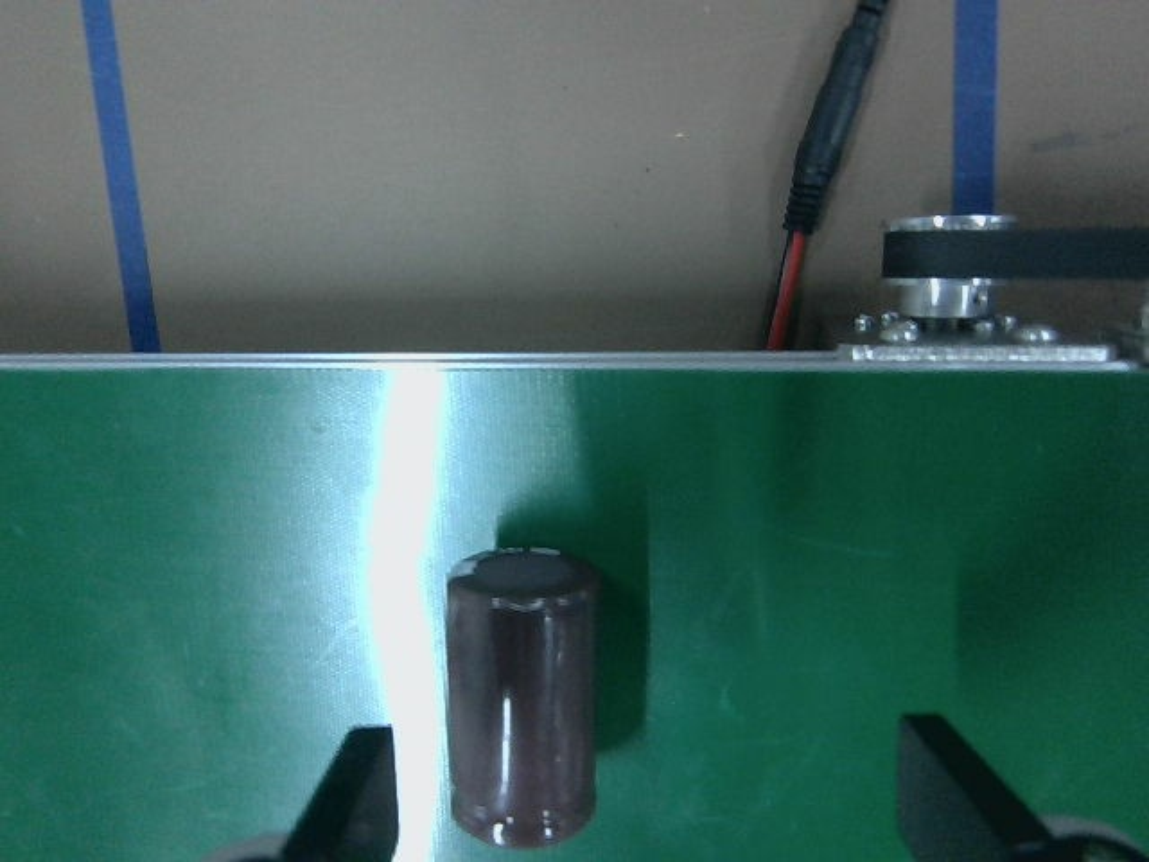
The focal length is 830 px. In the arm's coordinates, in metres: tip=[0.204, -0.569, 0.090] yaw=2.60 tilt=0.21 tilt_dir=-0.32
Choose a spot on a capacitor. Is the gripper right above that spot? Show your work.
Capacitor: pixel (521, 606)
Spot straight below the gripper: (654, 685)
Offset right in the image ≈ -0.023 m
Offset up in the image ≈ 0.026 m
Image right, in the arm's axes = (cos(yaw), sin(yaw)) = (cos(2.60), sin(2.60)) = (-0.857, 0.516)
Image up, in the arm's axes = (-sin(yaw), cos(yaw)) = (-0.516, -0.857)
Move = offset right * image right + offset up * image up = -0.023 * (-0.857, 0.516) + 0.026 * (-0.516, -0.857) = (0.006, -0.034) m
Target = tip + move = (0.204, -0.569) + (0.006, -0.034) = (0.210, -0.603) m
Distance to move = sqrt(0.006^2 + (-0.034)^2) = 0.035 m
Lined up (within 0.02 m)? 0.035 >= 0.02, so no
